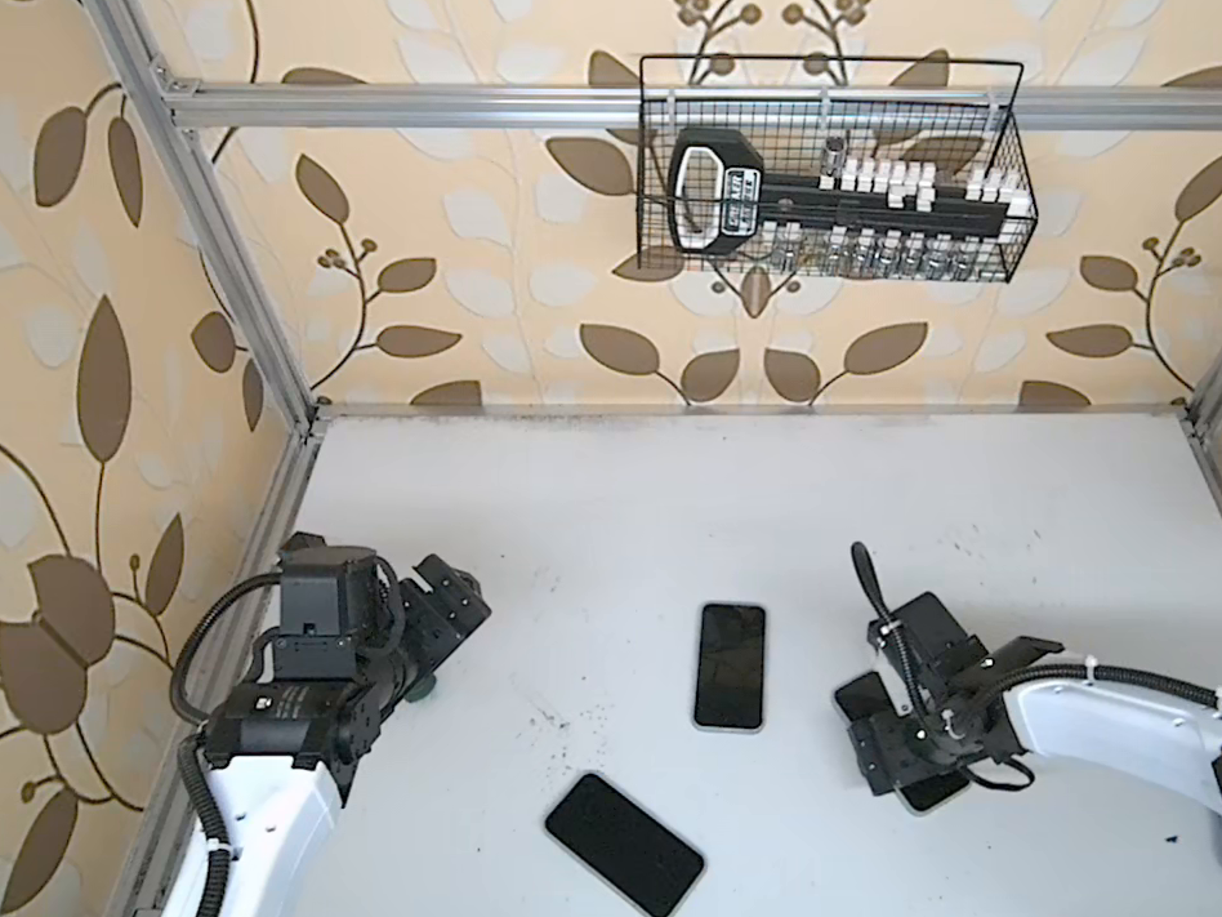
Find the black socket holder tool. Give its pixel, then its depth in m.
(866, 217), 0.846 m
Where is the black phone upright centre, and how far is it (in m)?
(730, 662), 0.987 m
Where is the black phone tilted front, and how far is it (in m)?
(633, 850), 0.869 m
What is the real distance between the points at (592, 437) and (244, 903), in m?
0.81
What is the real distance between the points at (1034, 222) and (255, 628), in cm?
90.3
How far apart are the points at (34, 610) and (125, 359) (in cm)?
26.1
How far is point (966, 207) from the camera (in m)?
0.84
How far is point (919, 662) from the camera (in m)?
0.75
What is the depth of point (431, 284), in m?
1.12
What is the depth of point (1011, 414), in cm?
124.2
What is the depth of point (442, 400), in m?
1.25
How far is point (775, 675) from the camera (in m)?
1.00
